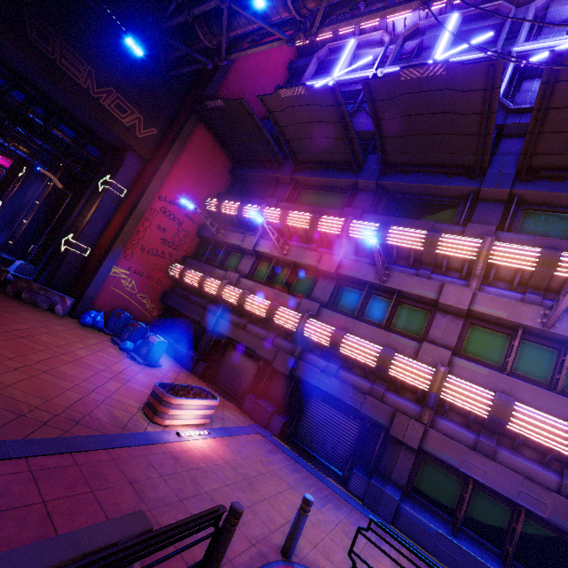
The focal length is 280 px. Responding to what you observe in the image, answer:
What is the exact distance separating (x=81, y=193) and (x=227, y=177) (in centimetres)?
1016

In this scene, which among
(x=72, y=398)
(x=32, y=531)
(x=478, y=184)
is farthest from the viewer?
(x=478, y=184)

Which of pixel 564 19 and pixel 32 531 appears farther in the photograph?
pixel 564 19

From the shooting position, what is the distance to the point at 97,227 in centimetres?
1555

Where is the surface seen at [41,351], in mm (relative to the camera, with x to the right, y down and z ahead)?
(-7479, 2092, 8750)

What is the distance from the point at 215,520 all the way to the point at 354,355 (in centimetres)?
739

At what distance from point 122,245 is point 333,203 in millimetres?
11111

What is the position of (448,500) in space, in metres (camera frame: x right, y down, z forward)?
(4.92, 6.49, 8.49)

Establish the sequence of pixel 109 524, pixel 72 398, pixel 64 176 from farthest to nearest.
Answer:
1. pixel 64 176
2. pixel 72 398
3. pixel 109 524

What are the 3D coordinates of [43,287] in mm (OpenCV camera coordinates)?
(-11142, 185, 13133)

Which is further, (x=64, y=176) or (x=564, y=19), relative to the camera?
(x=64, y=176)

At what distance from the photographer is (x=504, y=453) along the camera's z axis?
800 centimetres

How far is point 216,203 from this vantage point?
1742cm

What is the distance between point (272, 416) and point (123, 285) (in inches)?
417

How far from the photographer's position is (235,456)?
26.3 feet

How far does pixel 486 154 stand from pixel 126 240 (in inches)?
642

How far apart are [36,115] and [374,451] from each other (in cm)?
2262

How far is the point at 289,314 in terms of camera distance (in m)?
12.0

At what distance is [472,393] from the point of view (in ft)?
26.8

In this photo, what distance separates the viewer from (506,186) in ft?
33.5

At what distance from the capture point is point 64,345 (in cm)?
1005

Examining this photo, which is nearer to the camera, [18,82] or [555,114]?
[555,114]

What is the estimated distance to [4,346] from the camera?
8.02 metres
